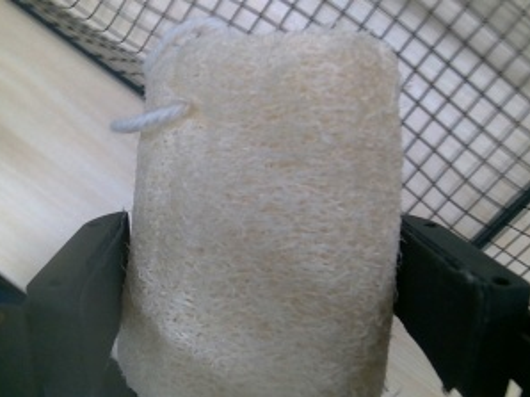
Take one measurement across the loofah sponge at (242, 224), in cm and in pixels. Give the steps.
True size ≈ 4.8 cm
Edge pixels: (132, 224), (399, 224)
Size in pixels = 399 − 132 = 267 px
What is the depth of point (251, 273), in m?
0.062
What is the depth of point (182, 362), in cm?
6.5
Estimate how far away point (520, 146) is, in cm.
21.7
